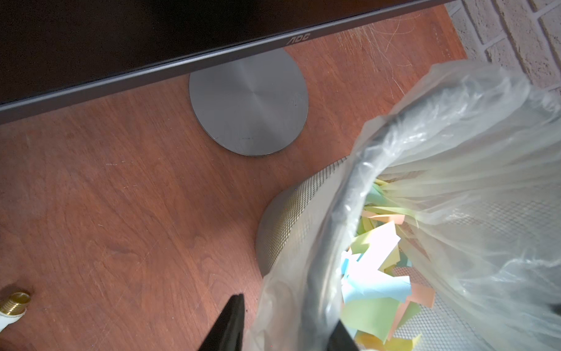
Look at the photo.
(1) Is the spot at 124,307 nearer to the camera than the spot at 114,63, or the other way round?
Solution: The spot at 114,63.
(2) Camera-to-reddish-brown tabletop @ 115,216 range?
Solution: 27.3 centimeters.
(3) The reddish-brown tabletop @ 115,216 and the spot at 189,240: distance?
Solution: 9.9 centimeters.
